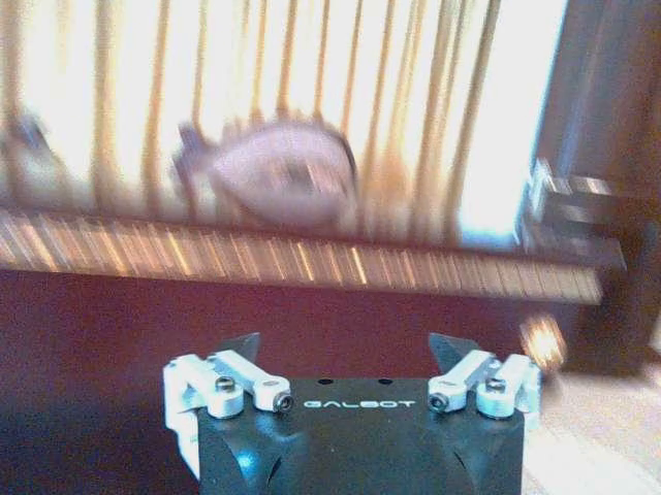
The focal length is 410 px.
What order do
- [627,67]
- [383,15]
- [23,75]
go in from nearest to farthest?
[627,67]
[23,75]
[383,15]

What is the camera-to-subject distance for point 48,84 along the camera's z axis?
6.093 ft

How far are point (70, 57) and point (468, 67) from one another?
204.7cm

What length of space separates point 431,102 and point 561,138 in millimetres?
824

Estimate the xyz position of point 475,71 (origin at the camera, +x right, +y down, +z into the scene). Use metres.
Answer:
(0.852, -1.024, 2.300)

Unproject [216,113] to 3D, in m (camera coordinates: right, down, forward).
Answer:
(-0.561, -0.693, 2.044)

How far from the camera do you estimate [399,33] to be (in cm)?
217.6

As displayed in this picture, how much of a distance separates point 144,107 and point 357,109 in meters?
1.101

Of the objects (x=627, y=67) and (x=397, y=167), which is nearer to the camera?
(x=627, y=67)

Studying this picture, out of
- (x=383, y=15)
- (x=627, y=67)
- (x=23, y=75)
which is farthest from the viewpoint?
(x=383, y=15)

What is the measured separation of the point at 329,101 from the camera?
2183mm

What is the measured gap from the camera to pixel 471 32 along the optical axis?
225.6cm

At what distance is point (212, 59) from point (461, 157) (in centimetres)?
147.1

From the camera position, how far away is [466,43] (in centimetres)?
226.5

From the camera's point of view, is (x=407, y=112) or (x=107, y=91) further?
(x=407, y=112)

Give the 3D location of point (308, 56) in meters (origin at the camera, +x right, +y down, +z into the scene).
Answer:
(-0.097, -1.015, 2.102)

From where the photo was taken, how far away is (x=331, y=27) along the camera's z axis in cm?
209.4

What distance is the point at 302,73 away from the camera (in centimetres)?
211.6

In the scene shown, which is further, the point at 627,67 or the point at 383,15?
the point at 383,15

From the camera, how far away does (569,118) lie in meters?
1.661

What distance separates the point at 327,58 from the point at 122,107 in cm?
106.8

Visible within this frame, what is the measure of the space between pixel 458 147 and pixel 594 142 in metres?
0.810

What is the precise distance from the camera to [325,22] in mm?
2083
